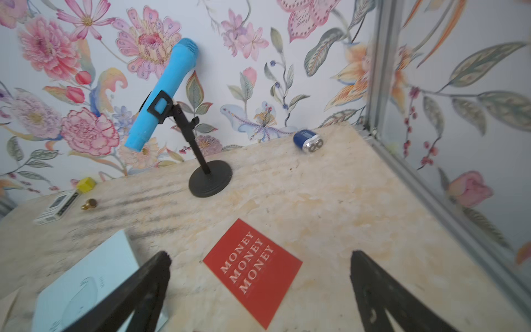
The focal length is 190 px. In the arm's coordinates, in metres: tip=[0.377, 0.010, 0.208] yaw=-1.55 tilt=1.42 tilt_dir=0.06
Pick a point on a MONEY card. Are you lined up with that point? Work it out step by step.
MONEY card: pixel (252, 270)
Spot straight below the gripper: below the image
Error right in the image ≈ -0.062 m
Error up in the image ≈ 0.095 m
Image right, in the arm's axes = (cos(yaw), sin(yaw)) = (cos(-1.55), sin(-1.55)) = (0.021, -1.000)
Image up, in the arm's axes = (-sin(yaw), cos(yaw)) = (1.000, 0.021)
Move = error right × image right + error up × image up = -0.062 × (0.021, -1.000) + 0.095 × (1.000, 0.021) = (0.094, 0.064) m
New position = tip + move = (0.377, 0.010) + (0.094, 0.064) = (0.471, 0.074) m
Length of the move = √(0.094² + 0.064²) = 0.114 m
Lined up (within 0.02 m)? 0.114 ≥ 0.02, so no
